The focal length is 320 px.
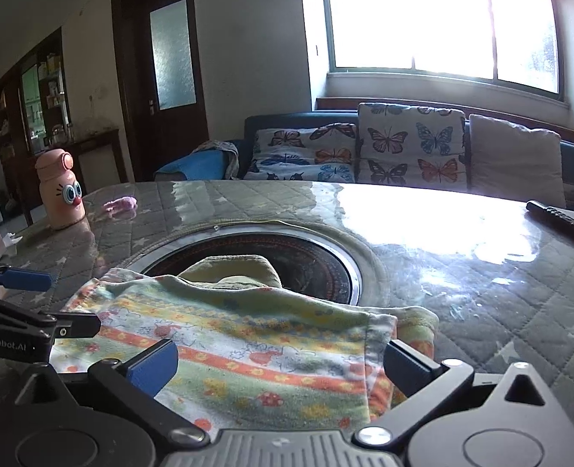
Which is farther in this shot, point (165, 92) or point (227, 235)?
point (165, 92)

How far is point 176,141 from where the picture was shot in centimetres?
260.3

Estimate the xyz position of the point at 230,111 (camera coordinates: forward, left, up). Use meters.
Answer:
(2.135, 0.395, 0.870)

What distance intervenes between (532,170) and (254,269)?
177.6 centimetres

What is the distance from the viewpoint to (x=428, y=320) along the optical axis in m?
0.209

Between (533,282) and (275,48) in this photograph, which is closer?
(533,282)

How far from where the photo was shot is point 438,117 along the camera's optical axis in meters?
1.522

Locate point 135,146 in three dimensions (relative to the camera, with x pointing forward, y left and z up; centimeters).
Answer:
(258.5, 135.8, 81.2)

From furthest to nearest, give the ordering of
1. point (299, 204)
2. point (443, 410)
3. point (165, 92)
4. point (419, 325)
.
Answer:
point (165, 92) → point (299, 204) → point (419, 325) → point (443, 410)

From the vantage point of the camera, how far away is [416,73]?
2241 mm

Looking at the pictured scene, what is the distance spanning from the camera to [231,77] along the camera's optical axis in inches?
79.90

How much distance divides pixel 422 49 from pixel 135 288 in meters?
2.782

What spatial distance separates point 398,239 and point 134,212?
0.454 meters

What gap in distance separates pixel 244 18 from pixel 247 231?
6.723 ft

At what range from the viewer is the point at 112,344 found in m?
0.198

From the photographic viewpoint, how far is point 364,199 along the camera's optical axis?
50.0cm

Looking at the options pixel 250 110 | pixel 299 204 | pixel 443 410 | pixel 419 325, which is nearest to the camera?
pixel 443 410

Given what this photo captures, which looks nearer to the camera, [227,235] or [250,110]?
[227,235]

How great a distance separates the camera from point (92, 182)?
2813 mm

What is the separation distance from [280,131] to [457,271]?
5.643 feet

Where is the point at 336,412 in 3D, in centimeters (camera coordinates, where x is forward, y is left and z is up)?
(14.7, -2.6, -9.3)

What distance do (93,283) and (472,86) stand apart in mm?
2707

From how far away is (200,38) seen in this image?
6.426 ft
